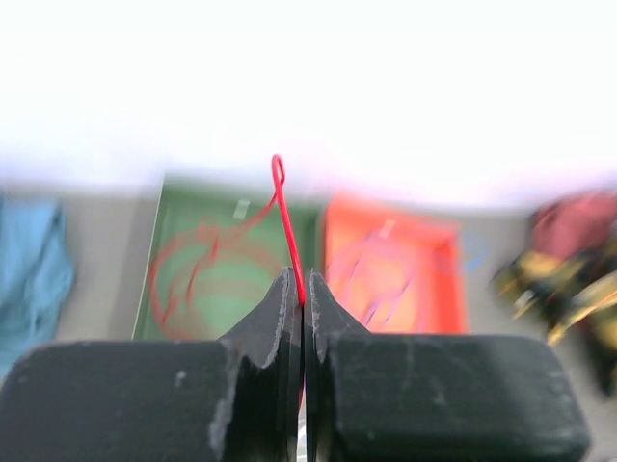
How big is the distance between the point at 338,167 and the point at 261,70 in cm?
17.9

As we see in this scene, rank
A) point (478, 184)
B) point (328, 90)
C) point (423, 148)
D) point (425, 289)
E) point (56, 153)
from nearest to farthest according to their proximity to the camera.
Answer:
1. point (328, 90)
2. point (56, 153)
3. point (423, 148)
4. point (425, 289)
5. point (478, 184)

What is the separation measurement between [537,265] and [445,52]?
35.6 centimetres

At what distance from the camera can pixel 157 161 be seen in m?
0.424

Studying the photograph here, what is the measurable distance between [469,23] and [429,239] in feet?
0.960

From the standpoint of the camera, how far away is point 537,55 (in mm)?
350

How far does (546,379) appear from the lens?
32mm

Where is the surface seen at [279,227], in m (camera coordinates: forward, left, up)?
(0.497, 0.040, 0.007)

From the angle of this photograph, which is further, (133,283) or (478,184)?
(478,184)

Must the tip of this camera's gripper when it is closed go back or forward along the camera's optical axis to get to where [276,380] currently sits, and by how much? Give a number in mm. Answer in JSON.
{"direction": "back", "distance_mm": 104}

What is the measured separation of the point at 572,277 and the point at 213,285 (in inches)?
18.41

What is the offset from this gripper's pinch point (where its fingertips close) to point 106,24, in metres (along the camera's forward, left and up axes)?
(0.125, 0.146, 0.172)

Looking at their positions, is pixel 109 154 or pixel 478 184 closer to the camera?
pixel 109 154

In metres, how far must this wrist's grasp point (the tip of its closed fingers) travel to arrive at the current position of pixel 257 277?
0.316

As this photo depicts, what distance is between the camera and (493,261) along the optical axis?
0.593 meters

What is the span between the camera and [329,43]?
0.313 metres

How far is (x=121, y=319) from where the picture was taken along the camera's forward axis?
0.392 metres

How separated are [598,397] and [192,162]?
644 millimetres

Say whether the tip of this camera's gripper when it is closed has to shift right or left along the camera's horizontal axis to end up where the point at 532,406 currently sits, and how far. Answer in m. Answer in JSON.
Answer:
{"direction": "right", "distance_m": 0.022}

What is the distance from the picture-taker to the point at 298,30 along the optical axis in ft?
0.979

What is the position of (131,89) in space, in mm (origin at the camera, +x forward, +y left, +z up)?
(331, 157, 126)

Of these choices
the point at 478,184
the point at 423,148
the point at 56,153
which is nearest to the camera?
the point at 56,153

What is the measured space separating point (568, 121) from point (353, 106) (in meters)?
0.274

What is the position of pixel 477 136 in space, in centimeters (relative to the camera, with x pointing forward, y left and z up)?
(45.3, -20.3, 11.7)

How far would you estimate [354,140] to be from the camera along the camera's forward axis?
0.432m

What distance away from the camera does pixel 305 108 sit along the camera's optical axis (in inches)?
14.84

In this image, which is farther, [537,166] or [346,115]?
[537,166]
